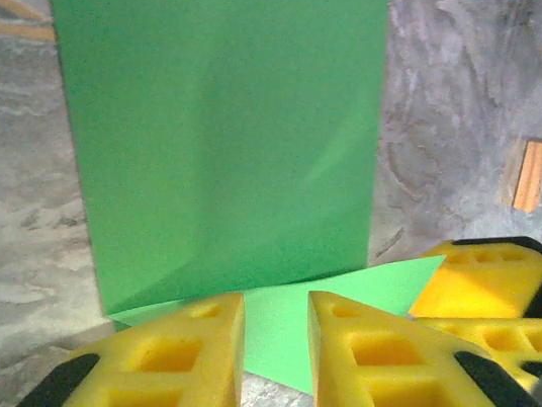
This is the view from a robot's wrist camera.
Question: Please find the distance between the green paper at (221, 45) and the gripper's fingertips. Report lengths in centimetres. Return JSON.
Answer: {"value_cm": 6.3}

